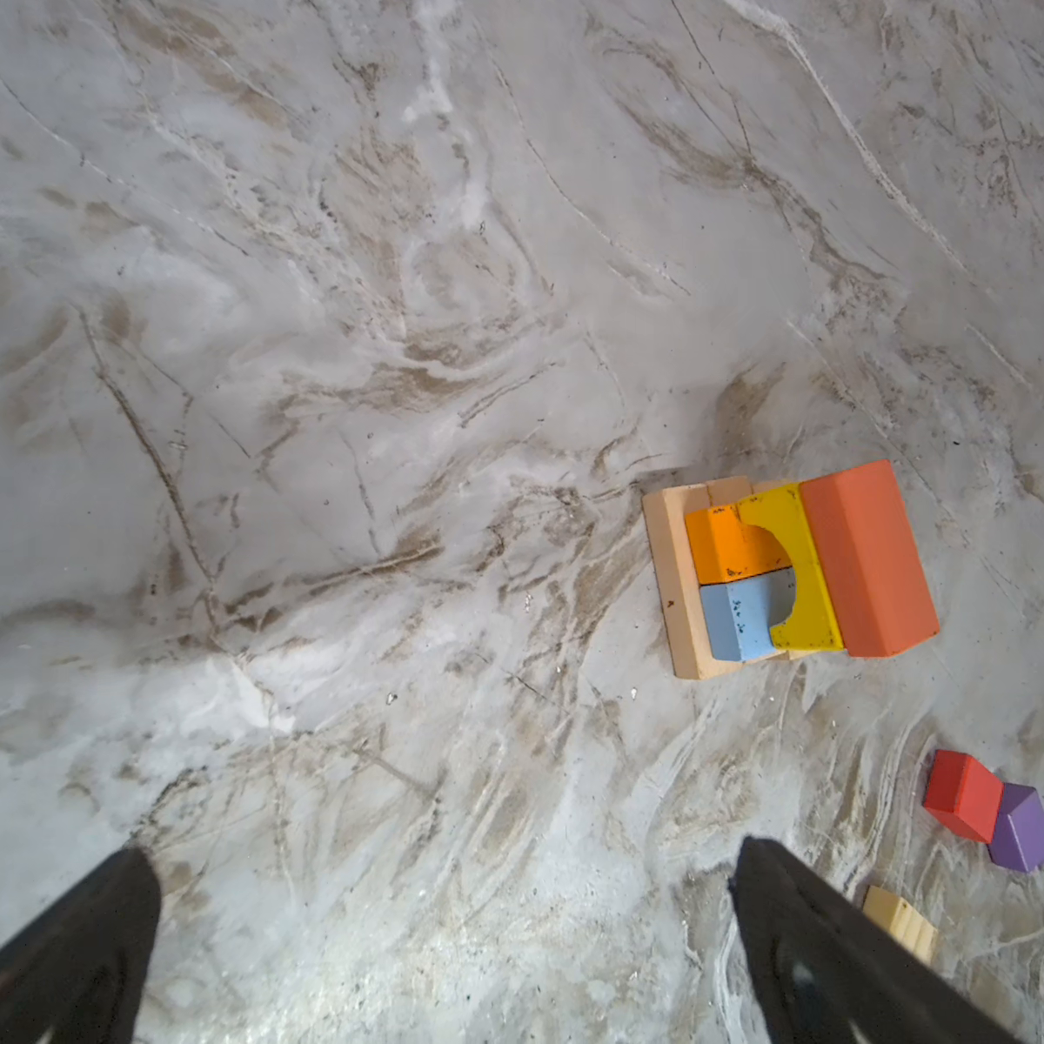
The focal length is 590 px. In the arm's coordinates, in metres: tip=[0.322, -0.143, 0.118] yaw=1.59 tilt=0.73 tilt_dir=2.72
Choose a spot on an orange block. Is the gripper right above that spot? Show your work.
Orange block: pixel (856, 509)
Going straight down, the gripper lands at: (327, 773)
Error right in the image ≈ 0.162 m
Error up in the image ≈ 0.079 m
Image right, in the arm's axes = (cos(yaw), sin(yaw)) = (cos(1.59), sin(1.59)) = (-0.019, 1.000)
Image up, in the arm's axes = (-sin(yaw), cos(yaw)) = (-1.000, -0.019)
Move = error right × image right + error up × image up = 0.162 × (-0.019, 1.000) + 0.079 × (-1.000, -0.019) = (-0.082, 0.160) m
New position = tip + move = (0.322, -0.143) + (-0.082, 0.160) = (0.240, 0.017) m
Length of the move = √((-0.082)² + 0.160²) = 0.180 m
Lined up (within 0.02 m)? 0.180 ≥ 0.02, so no
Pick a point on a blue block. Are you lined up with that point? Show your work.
Blue block: pixel (752, 603)
Going straight down, the gripper lands at: (327, 773)
Error right in the image ≈ 0.158 m
Error up in the image ≈ 0.054 m
Image right, in the arm's axes = (cos(yaw), sin(yaw)) = (cos(1.59), sin(1.59)) = (-0.019, 1.000)
Image up, in the arm's axes = (-sin(yaw), cos(yaw)) = (-1.000, -0.019)
Move = error right × image right + error up × image up = 0.158 × (-0.019, 1.000) + 0.054 × (-1.000, -0.019) = (-0.057, 0.157) m
New position = tip + move = (0.322, -0.143) + (-0.057, 0.157) = (0.265, 0.014) m
Length of the move = √((-0.057)² + 0.157²) = 0.167 m
Lined up (within 0.02 m)? 0.167 ≥ 0.02, so no
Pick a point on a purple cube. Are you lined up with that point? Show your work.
Purple cube: pixel (1019, 850)
Going straight down, the gripper lands at: (327, 773)
Error right in the image ≈ 0.346 m
Error up in the image ≈ -0.056 m
Image right, in the arm's axes = (cos(yaw), sin(yaw)) = (cos(1.59), sin(1.59)) = (-0.019, 1.000)
Image up, in the arm's axes = (-sin(yaw), cos(yaw)) = (-1.000, -0.019)
Move = error right × image right + error up × image up = 0.346 × (-0.019, 1.000) + (-0.056) × (-1.000, -0.019) = (0.049, 0.347) m
New position = tip + move = (0.322, -0.143) + (0.049, 0.347) = (0.371, 0.204) m
Length of the move = √(0.049² + 0.347²) = 0.350 m
Lined up (within 0.02 m)? 0.350 ≥ 0.02, so no
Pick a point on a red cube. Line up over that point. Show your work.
Red cube: pixel (960, 799)
Going straight down, the gripper lands at: (327, 773)
Error right in the image ≈ 0.302 m
Error up in the image ≈ -0.030 m
Image right, in the arm's axes = (cos(yaw), sin(yaw)) = (cos(1.59), sin(1.59)) = (-0.019, 1.000)
Image up, in the arm's axes = (-sin(yaw), cos(yaw)) = (-1.000, -0.019)
Move = error right × image right + error up × image up = 0.302 × (-0.019, 1.000) + (-0.030) × (-1.000, -0.019) = (0.024, 0.303) m
New position = tip + move = (0.322, -0.143) + (0.024, 0.303) = (0.346, 0.160) m
Length of the move = √(0.024² + 0.303²) = 0.304 m
Lined up already (within 0.02 m)? 0.304 ≥ 0.02, so no
